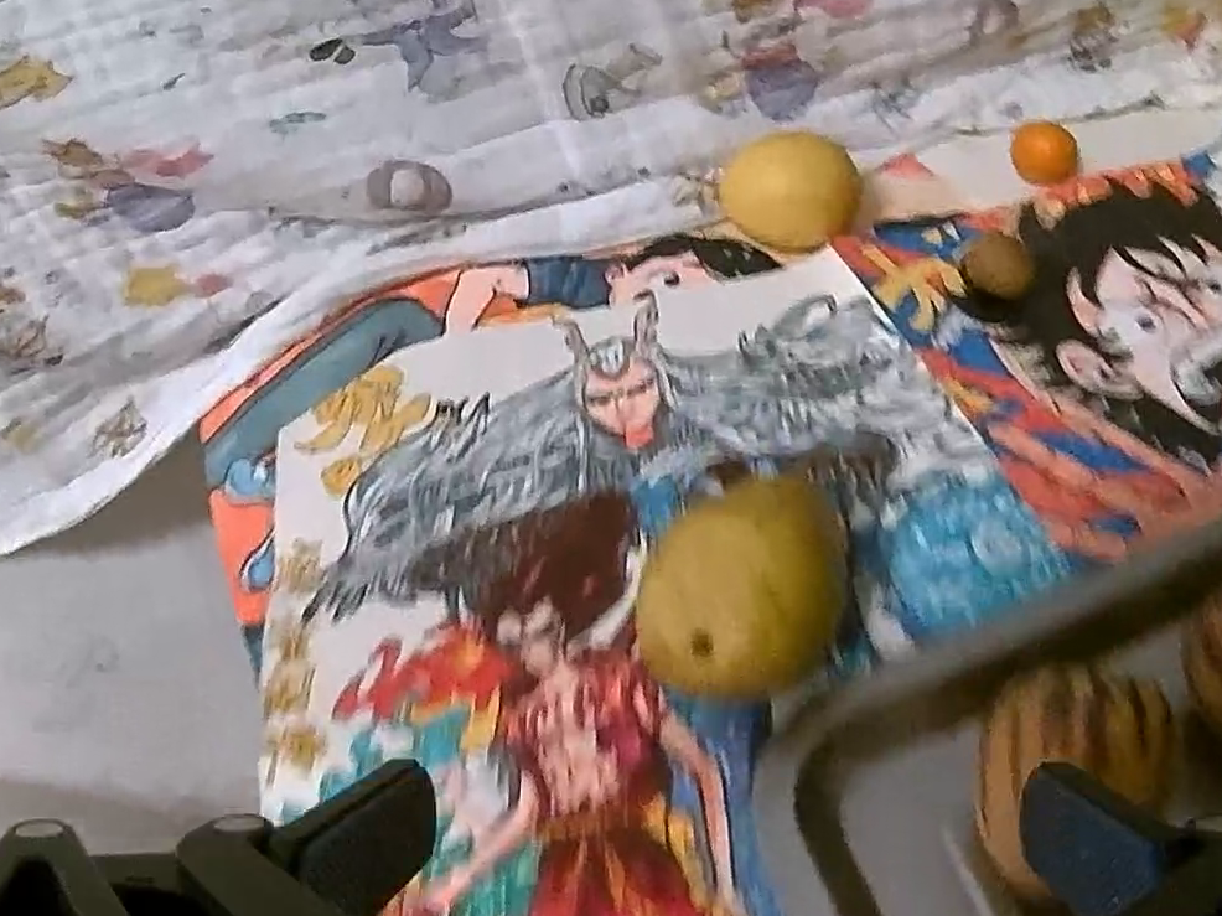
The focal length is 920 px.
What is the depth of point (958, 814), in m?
0.226
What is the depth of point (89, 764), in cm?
55.6
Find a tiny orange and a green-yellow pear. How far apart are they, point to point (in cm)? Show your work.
Tiny orange: at (1044, 153), depth ≈ 40.9 cm
Green-yellow pear: at (740, 586), depth ≈ 22.6 cm
Gap across the image ≈ 25.8 cm
Depth gap = 40.9 - 22.6 = 18.3 cm
Total distance = sqrt(gap across the image^2 + depth gap^2) = sqrt(25.8^2 + 18.3^2) = 31.6 cm
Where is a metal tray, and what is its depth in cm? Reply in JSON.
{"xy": [1093, 599], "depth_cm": 24.8}
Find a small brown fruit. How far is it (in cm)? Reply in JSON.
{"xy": [1000, 264], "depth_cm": 35.2}
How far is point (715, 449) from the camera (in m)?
0.329
